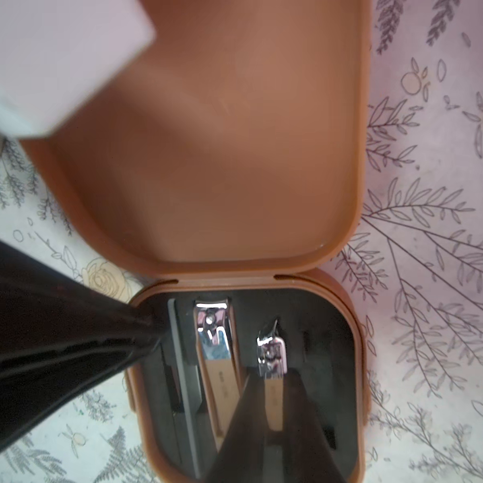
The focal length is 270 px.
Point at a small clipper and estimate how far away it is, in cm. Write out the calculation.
Pixel: (272, 349)
Opposite edges: (269, 323), (278, 431)
Apparent size = √((278 − 269)² + (431 − 323)²) = 108 px
True size ≈ 5.2 cm
Depth = focal length × true size / apparent size = 270 × 5.2 / 108 = 13.0 cm
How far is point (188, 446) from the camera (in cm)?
13.6
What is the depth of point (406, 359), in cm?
12.6
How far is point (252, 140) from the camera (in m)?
0.092
